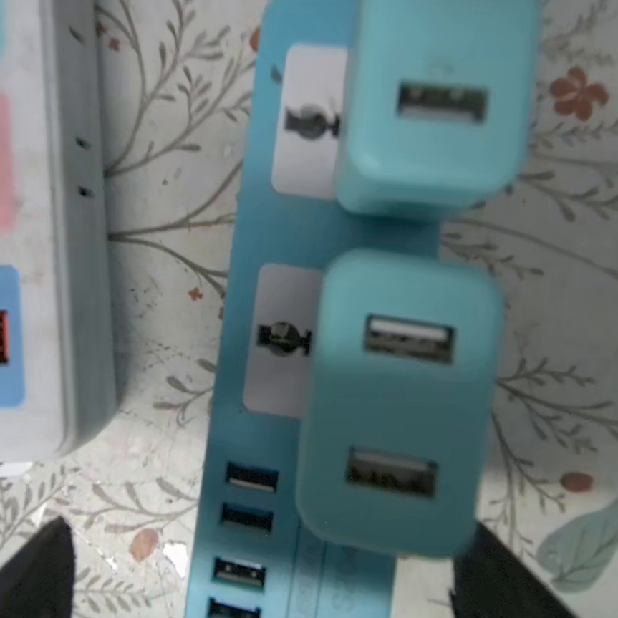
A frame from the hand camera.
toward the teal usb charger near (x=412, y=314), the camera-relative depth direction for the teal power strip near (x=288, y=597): closer
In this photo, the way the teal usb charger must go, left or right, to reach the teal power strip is left.
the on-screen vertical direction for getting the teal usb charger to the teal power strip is down
